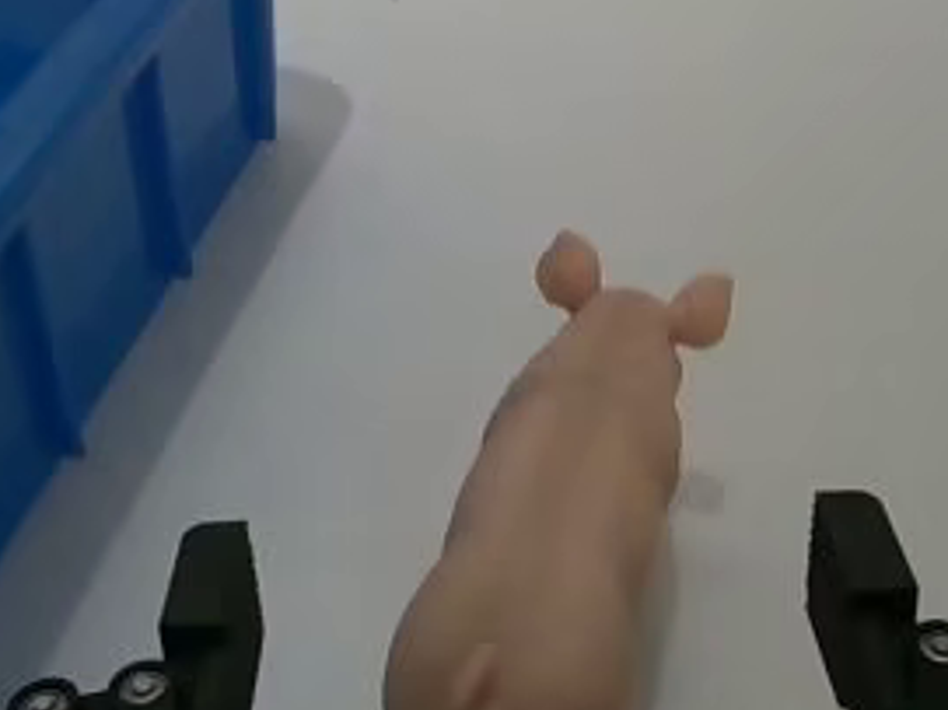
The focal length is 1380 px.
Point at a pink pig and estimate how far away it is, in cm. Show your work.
Pixel: (512, 669)
Edge pixels: (455, 512), (647, 568)
Size in pixels = √((647 - 455)² + (568 - 512)²) = 200 px
Actual size ≈ 2.5 cm
Distance = focal length · actual size / size in pixels = 1380 · 2.5 / 200 = 17.2 cm
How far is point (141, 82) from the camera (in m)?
0.234
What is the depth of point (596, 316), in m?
0.209
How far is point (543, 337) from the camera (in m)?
0.269
